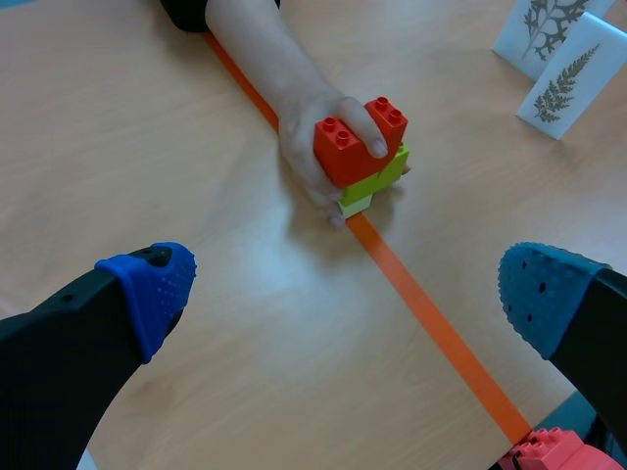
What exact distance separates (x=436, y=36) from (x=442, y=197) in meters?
0.267

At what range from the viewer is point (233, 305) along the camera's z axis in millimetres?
309

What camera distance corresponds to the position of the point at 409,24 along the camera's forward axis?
0.516 m

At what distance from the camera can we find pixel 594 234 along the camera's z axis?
1.206ft

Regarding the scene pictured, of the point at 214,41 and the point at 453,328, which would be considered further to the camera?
the point at 214,41

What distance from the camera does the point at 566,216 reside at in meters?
0.375

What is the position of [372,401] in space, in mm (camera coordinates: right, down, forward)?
(41, 117, 281)

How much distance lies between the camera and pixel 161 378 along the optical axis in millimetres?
279

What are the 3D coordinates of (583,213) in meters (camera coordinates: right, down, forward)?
(0.265, -0.029, 0.379)

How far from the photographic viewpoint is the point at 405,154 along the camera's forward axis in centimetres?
32.7

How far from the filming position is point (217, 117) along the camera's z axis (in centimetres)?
40.8

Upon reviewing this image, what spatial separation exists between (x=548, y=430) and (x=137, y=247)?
0.352 metres

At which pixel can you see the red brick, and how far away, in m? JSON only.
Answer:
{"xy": [358, 142], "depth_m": 0.279}

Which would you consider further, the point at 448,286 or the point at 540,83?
the point at 540,83

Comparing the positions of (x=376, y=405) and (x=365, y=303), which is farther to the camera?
(x=365, y=303)

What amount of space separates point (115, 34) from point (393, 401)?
51.2cm

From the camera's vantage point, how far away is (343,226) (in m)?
0.352

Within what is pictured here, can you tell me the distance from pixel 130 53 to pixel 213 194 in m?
0.234
